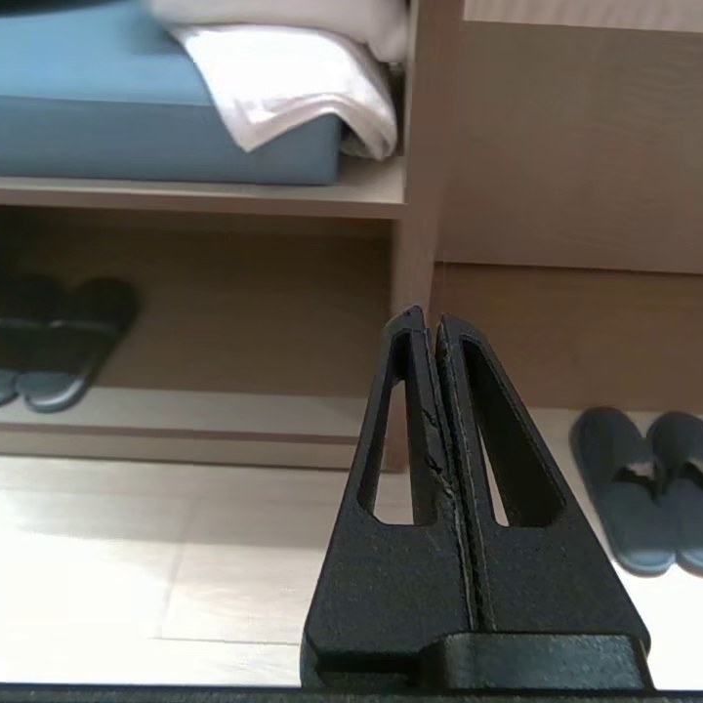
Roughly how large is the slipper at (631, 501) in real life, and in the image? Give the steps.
Real size ≈ 25.6 cm
Edge pixels: (595, 408), (660, 573)
Size in pixels = √((660 − 595)² + (573 − 408)²) = 177 px
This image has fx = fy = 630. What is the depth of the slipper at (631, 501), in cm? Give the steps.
Depth = focal length × real size ÷ size in pixels = 630 × 25.6 ÷ 177 = 91.1 cm
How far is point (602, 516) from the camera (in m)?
0.836
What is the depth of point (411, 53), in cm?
55.0
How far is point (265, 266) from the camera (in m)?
1.112
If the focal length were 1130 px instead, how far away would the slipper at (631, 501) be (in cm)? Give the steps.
Depth = focal length × real size ÷ size in pixels = 1130 × 25.6 ÷ 177 = 163.4 cm
